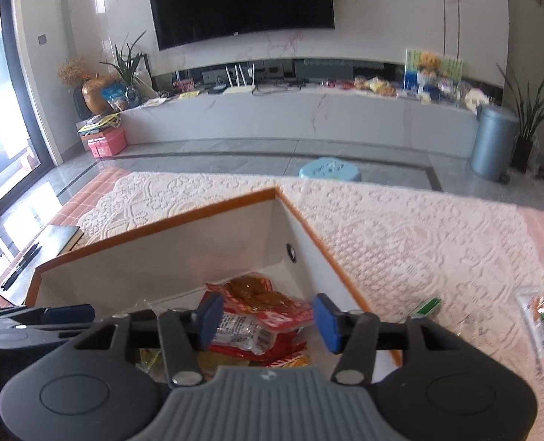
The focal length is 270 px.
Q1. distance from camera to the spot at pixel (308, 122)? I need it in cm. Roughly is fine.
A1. 153 cm

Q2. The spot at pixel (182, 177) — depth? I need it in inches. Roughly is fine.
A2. 22 in

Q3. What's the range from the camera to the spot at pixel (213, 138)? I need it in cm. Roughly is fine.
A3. 175 cm

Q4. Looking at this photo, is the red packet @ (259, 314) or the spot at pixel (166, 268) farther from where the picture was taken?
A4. the spot at pixel (166, 268)

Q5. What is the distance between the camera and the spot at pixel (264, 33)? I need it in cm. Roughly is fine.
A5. 144 cm

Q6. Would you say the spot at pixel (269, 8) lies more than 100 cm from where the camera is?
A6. yes

